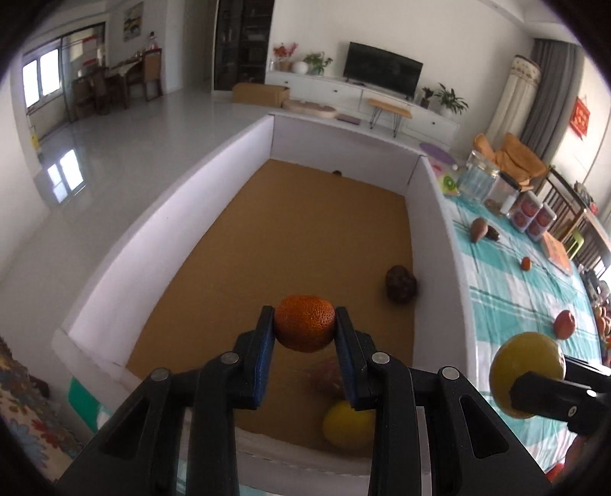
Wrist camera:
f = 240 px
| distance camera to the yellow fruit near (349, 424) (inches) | 5.6 |
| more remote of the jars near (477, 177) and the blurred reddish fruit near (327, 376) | jars |
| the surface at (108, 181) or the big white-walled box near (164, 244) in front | big white-walled box near (164, 244) |
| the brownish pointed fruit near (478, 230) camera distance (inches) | 14.9 |
